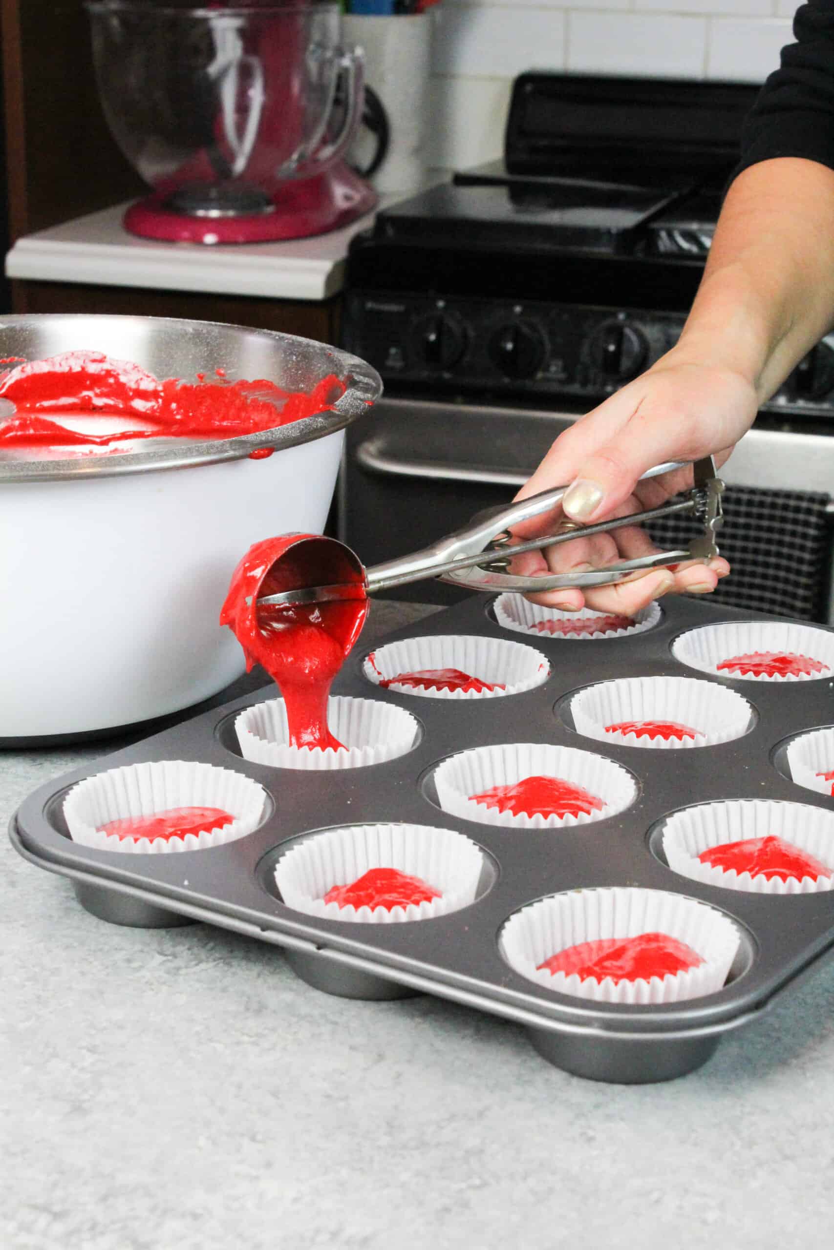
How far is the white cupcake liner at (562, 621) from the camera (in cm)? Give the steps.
Endpoints: (492, 609), (660, 619)
Real size ≈ 7.3 cm
Size in the image = √((660 − 492)² + (619 − 609)²) = 168 px
Focal length ≈ 3350 px
Depth = focal length × real size / size in the image = 3350 × 7.3 / 168 = 145.6 cm
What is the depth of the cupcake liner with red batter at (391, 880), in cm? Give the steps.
Endpoints: (274, 873), (482, 873)
Real size ≈ 7.5 cm
Size in the image = 482 − 274 = 208 px
Depth = focal length × real size / size in the image = 3350 × 7.5 / 208 = 120.8 cm
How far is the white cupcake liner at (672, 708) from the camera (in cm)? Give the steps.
Endpoints: (571, 712), (752, 712)
Real size ≈ 7.3 cm
Size in the image = 752 − 571 = 181 px
Depth = focal length × real size / size in the image = 3350 × 7.3 / 181 = 135.1 cm
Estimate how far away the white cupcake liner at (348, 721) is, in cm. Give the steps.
Endpoints: (235, 735), (418, 728)
Real size ≈ 7.2 cm
Size in the image = √((418 − 235)² + (735 − 728)²) = 183 px
Depth = focal length × real size / size in the image = 3350 × 7.2 / 183 = 131.8 cm
